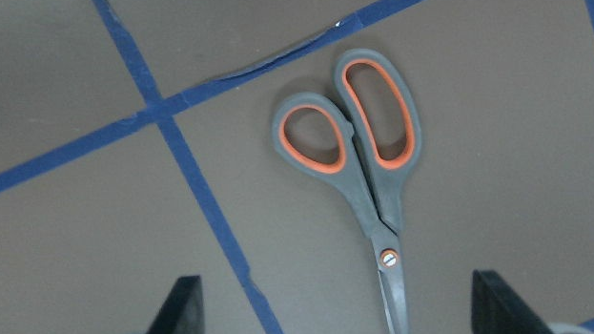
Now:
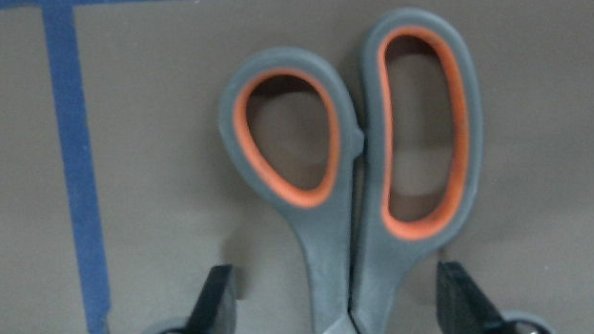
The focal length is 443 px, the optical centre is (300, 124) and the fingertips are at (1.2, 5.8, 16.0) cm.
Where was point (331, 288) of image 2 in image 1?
[365, 209]
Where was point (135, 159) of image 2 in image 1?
[234, 183]
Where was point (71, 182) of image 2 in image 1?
[204, 208]
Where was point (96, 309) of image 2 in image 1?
[242, 272]
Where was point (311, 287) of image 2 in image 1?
[354, 214]
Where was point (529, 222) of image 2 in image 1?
[458, 134]
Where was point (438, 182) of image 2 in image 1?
[400, 132]
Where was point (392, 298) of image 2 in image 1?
[399, 202]
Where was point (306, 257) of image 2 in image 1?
[346, 198]
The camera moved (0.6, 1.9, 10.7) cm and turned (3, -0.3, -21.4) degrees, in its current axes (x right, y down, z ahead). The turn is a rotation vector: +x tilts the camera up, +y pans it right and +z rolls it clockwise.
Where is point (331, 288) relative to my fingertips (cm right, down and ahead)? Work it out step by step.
Match in image 1: (365, 209)
Lens distortion: small
Corrected for the turn = (365, 209) rotated by (-3, 0.3, 21.4) degrees = (328, 251)
Disparity in y = 251 - 288 = -37 px
Pixels from centre = 251 - 124 = 127 px
Depth = (focal length × move down - pixels from centre × move ahead) / disparity = (443 × 1.9 - 127 × 10.7) / (-37) = (841.7 - 1358.9) / (-37) = -517.2 / (-37) = 14.0 cm
Right of the camera = (x - centre x) × depth / focal length = (331 - 300) × 14.0 / 443 = 1.0 cm
Down from the camera = (y - centre y) × depth / focal length = (288 - 124) × 14.0 / 443 = 5.2 cm
From the fingertips = (right, down, depth) - fingertips = (1.0, 5.2, 14.0) - (1.2, 5.8, 16.0) = (-0.2, -0.6, -2.0) cm
Between the fingers? yes
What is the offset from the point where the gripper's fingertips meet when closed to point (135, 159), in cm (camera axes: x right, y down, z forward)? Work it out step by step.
Match in image 1: (234, 183)
Lens distortion: small
Corrected for the turn = (234, 183) rotated by (-3, 0.3, 21.4) degrees = (215, 178)
Disparity in x = 215 - 135 = 80 px
Pixels from centre = 215 - 300 = -85 px
Depth = (focal length × move right - pixels from centre × move ahead) / disparity = (443 × 0.6 - (-85) × 10.7) / 80 = (265.8 - (-909.5)) / 80 = 1175.3 / 80 = 14.7 cm
Right of the camera = (x - centre x) × depth / focal length = (135 - 300) × 14.7 / 443 = -5.5 cm
Down from the camera = (y - centre y) × depth / focal length = (159 - 124) × 14.7 / 443 = 1.2 cm
From the fingertips = (right, down, depth) - fingertips = (-5.5, 1.2, 14.7) - (1.2, 5.8, 16.0) = (-6.7, -4.6, -1.3) cm
Between the fingers? no
